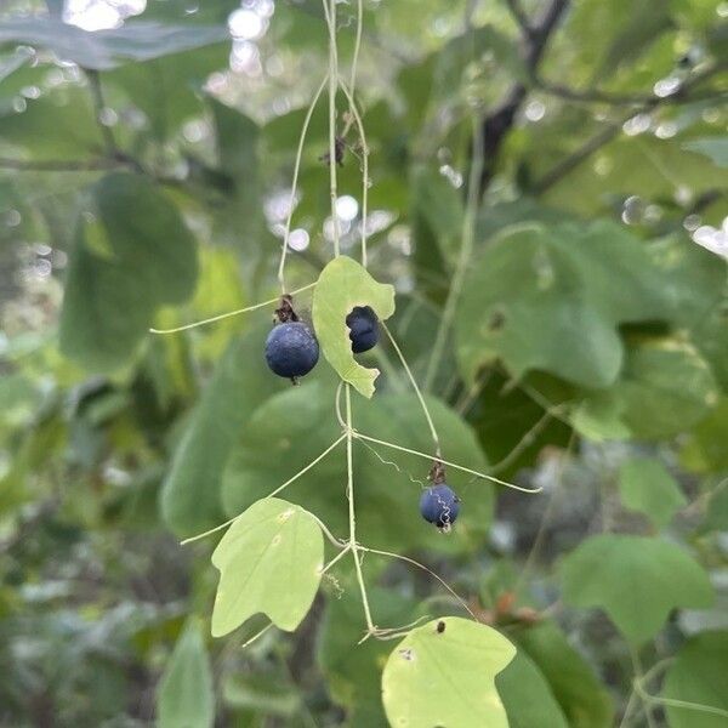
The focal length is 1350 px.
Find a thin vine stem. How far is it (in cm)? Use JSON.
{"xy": [461, 257], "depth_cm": 37.9}
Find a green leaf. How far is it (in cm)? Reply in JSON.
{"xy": [373, 467], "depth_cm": 31.1}
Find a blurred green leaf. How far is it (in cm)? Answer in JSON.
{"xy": [555, 302], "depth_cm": 35.4}
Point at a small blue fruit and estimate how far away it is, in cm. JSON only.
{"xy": [291, 350], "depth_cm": 22.4}
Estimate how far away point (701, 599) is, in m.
0.324
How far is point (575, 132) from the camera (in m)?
0.473
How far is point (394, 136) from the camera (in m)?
0.455
